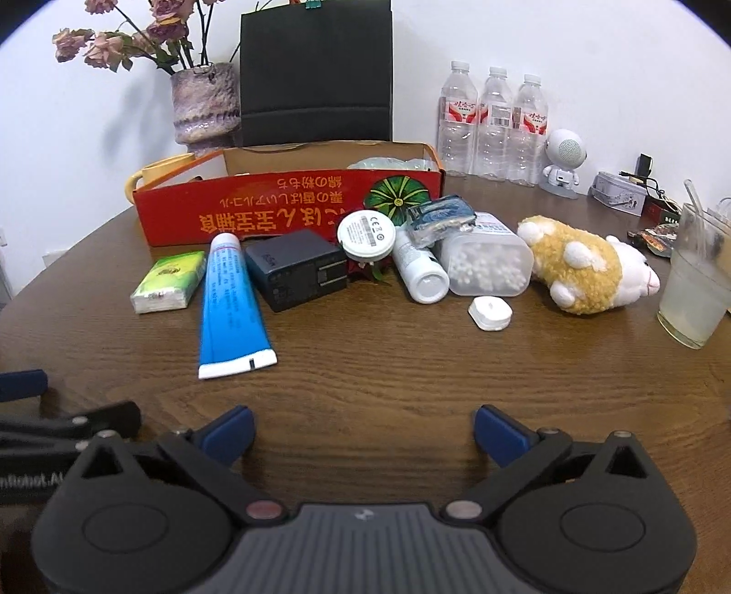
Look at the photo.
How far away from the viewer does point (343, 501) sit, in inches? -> 4.9 in.
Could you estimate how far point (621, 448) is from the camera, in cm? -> 6.8 cm.
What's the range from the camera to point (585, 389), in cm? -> 16.9 cm.
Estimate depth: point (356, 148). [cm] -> 44.7 cm.
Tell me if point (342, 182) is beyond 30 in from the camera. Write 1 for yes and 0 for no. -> 0
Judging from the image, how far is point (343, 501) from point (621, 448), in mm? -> 104 mm.
